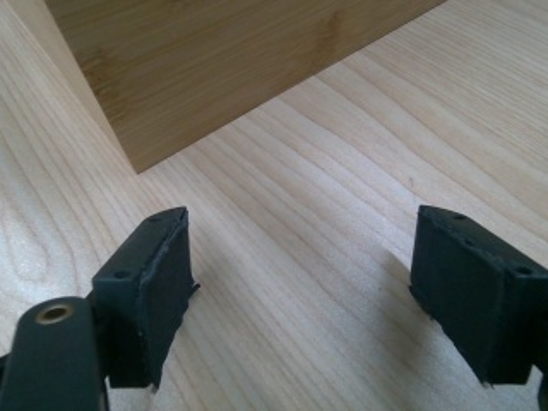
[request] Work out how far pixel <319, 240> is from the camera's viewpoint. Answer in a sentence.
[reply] Pixel <319, 240> has a depth from the camera of 0.112 metres.
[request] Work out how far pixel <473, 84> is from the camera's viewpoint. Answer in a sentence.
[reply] Pixel <473, 84> has a depth from the camera of 0.146 metres.
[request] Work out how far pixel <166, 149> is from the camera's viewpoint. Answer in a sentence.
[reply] Pixel <166, 149> has a depth from the camera of 0.123 metres.
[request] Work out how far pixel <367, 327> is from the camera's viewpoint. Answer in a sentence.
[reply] Pixel <367, 327> has a depth from the camera of 0.099 metres.
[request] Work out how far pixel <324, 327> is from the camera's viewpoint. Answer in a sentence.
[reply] Pixel <324, 327> has a depth from the camera of 0.099 metres.
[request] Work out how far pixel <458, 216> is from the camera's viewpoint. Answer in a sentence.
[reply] Pixel <458, 216> has a depth from the camera of 0.083 metres.
